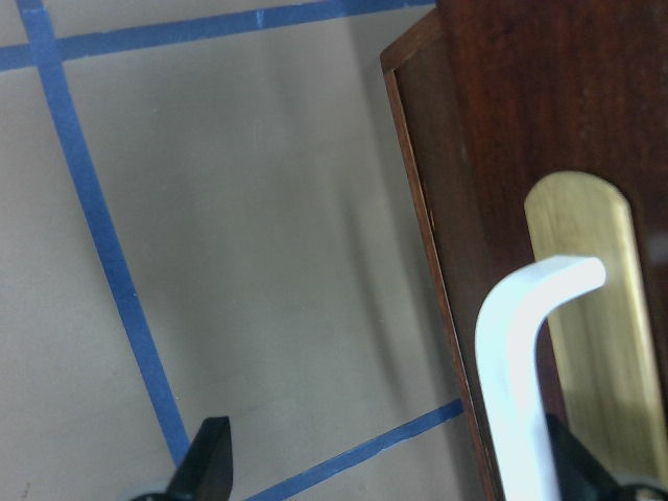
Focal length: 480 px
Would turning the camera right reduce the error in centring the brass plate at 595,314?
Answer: Yes
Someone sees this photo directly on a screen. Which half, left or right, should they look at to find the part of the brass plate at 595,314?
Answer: Right
